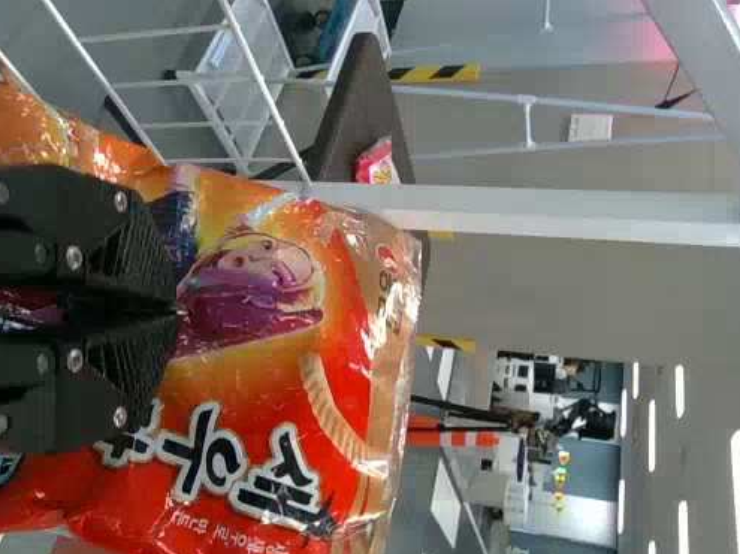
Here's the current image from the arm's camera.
[request] Which is the closer of the two, the bag at x=262, y=444 or the spot at pixel x=657, y=344?
[reply] the bag at x=262, y=444
[request] What depth does the camera see the spot at pixel x=6, y=496 at in cm?
[reply] 17 cm
[request] Depth reading at the spot at pixel x=62, y=403 in cm?
[reply] 12 cm
[request] Let me know the depth of the spot at pixel x=495, y=338. (in cm)
[reply] 239 cm
